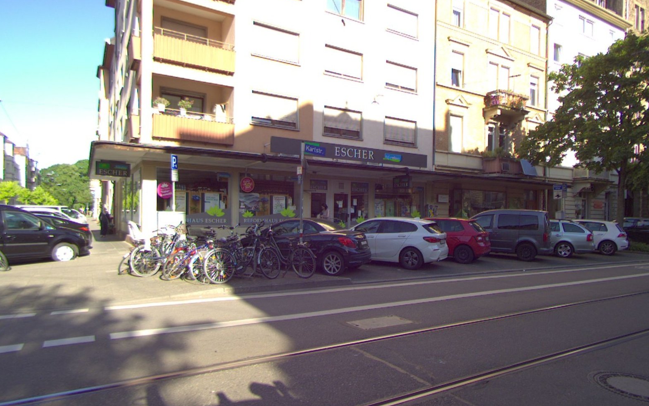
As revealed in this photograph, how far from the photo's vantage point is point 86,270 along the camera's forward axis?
388 inches

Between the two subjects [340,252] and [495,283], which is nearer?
[495,283]

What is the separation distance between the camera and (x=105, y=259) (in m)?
11.7

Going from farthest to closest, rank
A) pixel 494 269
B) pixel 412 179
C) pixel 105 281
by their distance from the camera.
pixel 412 179 → pixel 494 269 → pixel 105 281

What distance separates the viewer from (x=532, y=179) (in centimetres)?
2444

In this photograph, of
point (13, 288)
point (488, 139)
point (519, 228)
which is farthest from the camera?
point (488, 139)

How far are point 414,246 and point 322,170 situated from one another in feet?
28.0

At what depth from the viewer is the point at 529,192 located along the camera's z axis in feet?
93.0

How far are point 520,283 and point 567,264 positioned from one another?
5.67m

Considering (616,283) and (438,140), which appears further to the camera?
(438,140)

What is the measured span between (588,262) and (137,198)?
16.7 m

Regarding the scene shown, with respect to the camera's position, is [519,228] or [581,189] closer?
[519,228]

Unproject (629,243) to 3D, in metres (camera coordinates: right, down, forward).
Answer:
(14.63, 1.88, 19.51)

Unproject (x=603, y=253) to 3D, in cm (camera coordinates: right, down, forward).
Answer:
(1176, 207, 1717)

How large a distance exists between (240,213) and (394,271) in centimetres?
840

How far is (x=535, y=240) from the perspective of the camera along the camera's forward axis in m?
14.6

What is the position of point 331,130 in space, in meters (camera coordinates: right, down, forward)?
(0.33, -3.36, 19.89)

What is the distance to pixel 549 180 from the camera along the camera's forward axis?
82.9ft

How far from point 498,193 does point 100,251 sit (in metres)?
23.1

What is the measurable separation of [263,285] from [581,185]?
30.6 metres

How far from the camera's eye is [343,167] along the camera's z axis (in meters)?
19.1

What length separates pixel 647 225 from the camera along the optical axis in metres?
20.6

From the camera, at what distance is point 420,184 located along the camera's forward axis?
75.0ft
